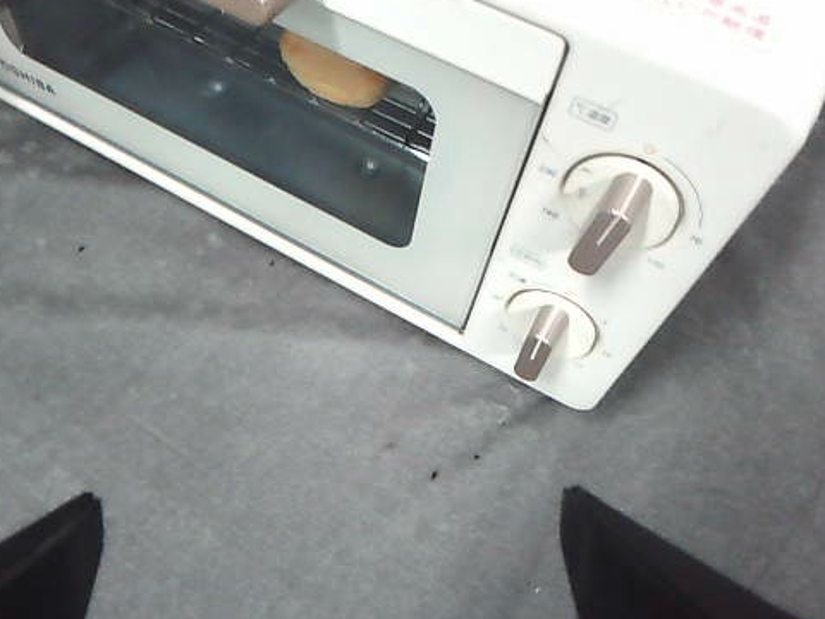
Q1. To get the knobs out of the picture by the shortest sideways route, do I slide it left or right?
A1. right

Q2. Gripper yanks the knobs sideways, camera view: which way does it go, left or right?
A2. left

